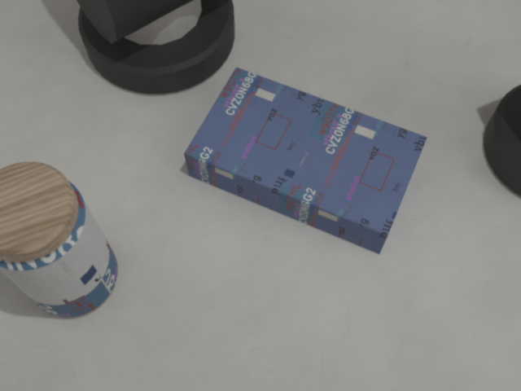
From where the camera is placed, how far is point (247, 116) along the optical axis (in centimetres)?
49.6

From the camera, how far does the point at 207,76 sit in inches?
21.72

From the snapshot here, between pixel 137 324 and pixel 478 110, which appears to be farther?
pixel 478 110

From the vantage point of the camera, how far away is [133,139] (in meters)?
0.530

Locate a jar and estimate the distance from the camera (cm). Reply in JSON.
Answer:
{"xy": [52, 241], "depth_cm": 35.7}

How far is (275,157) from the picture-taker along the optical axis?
478 mm

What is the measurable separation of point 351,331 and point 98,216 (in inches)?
8.53

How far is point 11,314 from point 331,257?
244 mm

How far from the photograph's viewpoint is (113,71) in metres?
0.531

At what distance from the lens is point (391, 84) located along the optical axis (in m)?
0.556

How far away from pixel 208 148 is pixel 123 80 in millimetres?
115

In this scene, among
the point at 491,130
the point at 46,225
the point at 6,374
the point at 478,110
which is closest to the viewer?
the point at 46,225

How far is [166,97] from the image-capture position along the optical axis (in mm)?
550

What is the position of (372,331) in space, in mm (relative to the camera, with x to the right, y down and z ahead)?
(82, 99, 453)

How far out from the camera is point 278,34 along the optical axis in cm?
58.3

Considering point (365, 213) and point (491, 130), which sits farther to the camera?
point (491, 130)

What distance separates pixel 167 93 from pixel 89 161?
9.1 cm

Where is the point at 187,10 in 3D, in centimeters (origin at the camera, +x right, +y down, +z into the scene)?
(-6.1, -15.5, 51.9)
